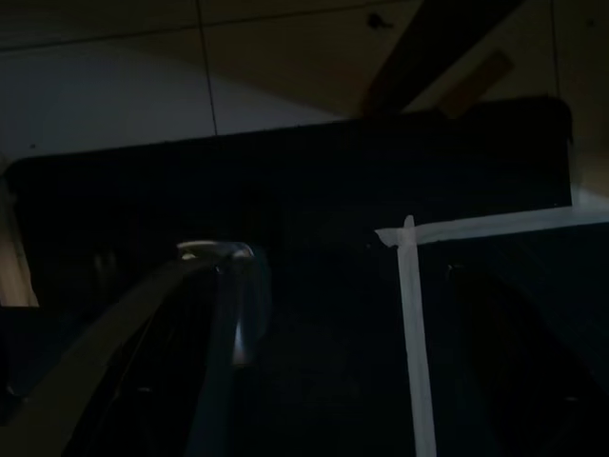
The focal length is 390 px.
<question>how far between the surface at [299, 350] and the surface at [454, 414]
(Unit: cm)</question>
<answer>30 centimeters.</answer>
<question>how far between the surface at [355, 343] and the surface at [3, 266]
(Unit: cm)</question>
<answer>61 centimeters.</answer>
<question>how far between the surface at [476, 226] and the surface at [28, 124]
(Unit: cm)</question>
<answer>77 centimeters.</answer>
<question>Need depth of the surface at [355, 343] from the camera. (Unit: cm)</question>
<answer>67 centimeters.</answer>
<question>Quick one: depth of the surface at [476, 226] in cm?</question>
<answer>66 centimeters.</answer>
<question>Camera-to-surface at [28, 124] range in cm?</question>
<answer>62 centimeters.</answer>
